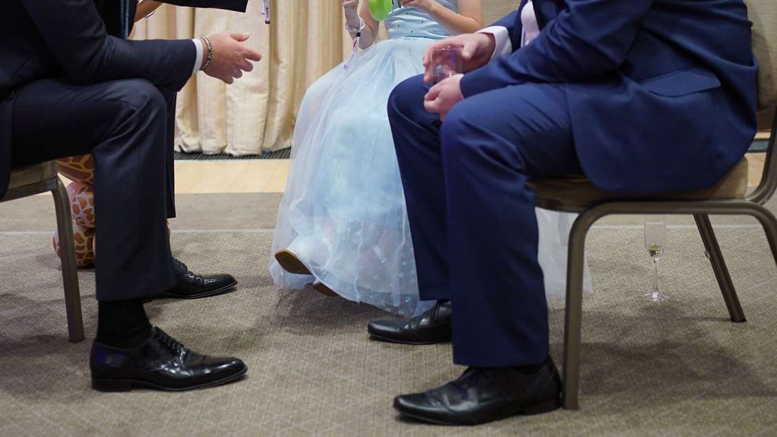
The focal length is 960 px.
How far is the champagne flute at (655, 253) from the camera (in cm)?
268.0
